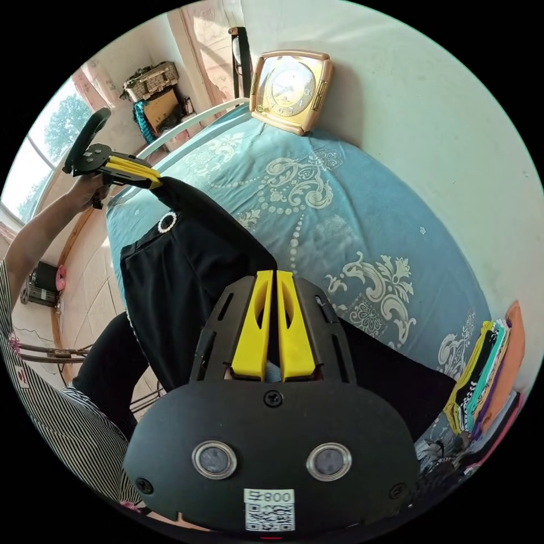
Is the surface at (307, 199) or is the surface at (394, 349) the farther one from the camera?
A) the surface at (307, 199) B) the surface at (394, 349)
A
How much distance separates the camera from the surface at (300, 175)?
A) 46 centimetres B) 23 centimetres C) 91 centimetres D) 12 centimetres
A
Does the surface at (287, 182) or the surface at (327, 264) sit farther from the camera?
A) the surface at (287, 182) B) the surface at (327, 264)
A
depth of the surface at (165, 278)
A) 39 centimetres B) 59 centimetres C) 90 centimetres
A
